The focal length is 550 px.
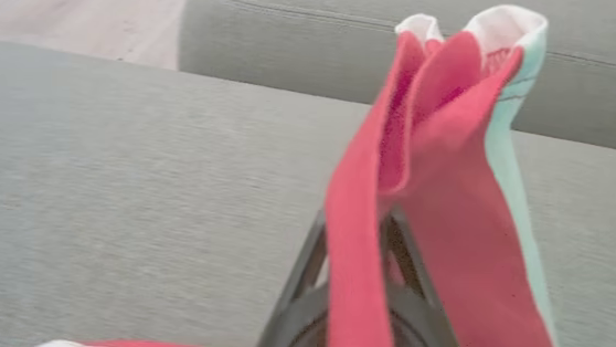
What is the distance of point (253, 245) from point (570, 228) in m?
0.154

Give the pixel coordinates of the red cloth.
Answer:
(439, 174)

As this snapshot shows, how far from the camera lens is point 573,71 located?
42.9 centimetres

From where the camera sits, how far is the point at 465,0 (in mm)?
461

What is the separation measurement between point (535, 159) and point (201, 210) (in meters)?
0.189

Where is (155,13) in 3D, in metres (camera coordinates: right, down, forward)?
(-0.310, -0.326, 1.137)

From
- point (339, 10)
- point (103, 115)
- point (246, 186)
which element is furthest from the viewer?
point (339, 10)

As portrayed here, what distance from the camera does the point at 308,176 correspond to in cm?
28.6

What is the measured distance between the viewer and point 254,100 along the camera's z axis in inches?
14.03

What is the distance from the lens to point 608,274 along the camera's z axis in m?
0.236

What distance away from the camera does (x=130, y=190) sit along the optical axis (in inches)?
11.06

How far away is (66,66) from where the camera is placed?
0.382 meters

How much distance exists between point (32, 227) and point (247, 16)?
0.998ft

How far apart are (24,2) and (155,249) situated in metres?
1.147

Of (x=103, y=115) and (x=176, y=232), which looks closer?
(x=176, y=232)

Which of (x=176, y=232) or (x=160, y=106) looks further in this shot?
(x=160, y=106)

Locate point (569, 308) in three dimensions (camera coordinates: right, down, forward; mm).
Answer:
(112, 58, 223)

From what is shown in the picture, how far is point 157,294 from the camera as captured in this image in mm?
235
